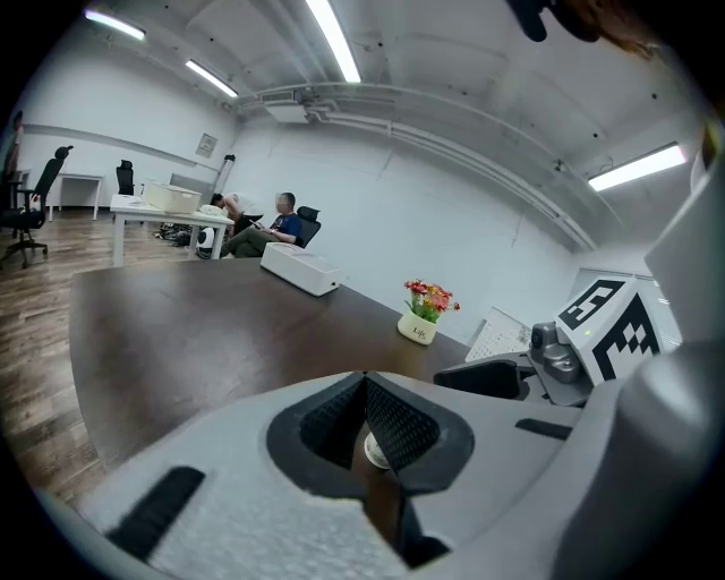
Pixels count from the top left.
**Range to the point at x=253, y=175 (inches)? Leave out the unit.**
123.6

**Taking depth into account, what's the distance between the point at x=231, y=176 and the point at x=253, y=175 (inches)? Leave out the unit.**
36.1

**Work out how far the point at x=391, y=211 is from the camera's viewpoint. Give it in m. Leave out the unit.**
2.589

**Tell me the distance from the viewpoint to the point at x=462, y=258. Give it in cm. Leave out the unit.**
240.9

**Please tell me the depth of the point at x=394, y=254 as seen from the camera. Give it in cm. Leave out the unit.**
266.2

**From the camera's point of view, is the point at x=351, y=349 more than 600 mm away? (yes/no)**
No

